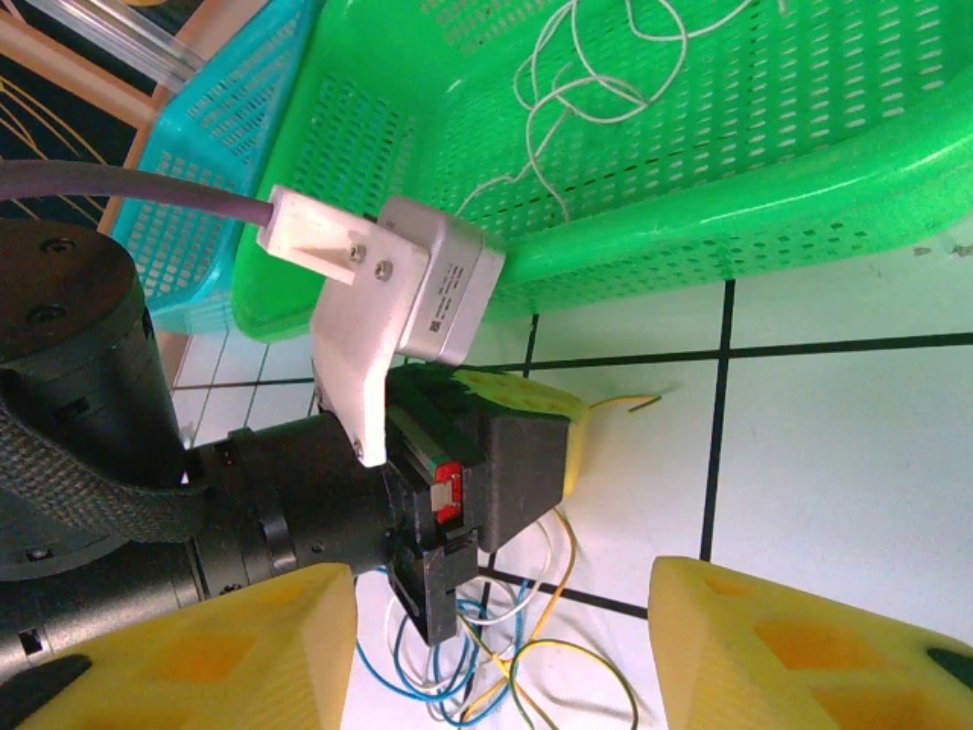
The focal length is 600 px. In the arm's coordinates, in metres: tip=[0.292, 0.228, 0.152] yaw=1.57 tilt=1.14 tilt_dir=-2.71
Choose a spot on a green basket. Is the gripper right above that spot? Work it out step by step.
Green basket: pixel (809, 137)
Spot straight below the gripper: (804, 643)
Offset right in the image ≈ 0.051 m
Offset up in the image ≈ 0.175 m
Image right, in the arm's axes = (cos(yaw), sin(yaw)) = (cos(1.57), sin(1.57)) = (0.001, 1.000)
Image up, in the arm's axes = (-sin(yaw), cos(yaw)) = (-1.000, 0.001)
Move = offset right × image right + offset up × image up = 0.051 × (0.001, 1.000) + 0.175 × (-1.000, 0.001) = (-0.175, 0.051) m
Target = tip + move = (0.292, 0.228) + (-0.175, 0.051) = (0.117, 0.279) m
Distance to move = √((-0.175)² + 0.051²) = 0.182 m
Lined up (within 0.02 m)? 0.182 ≥ 0.02, so no
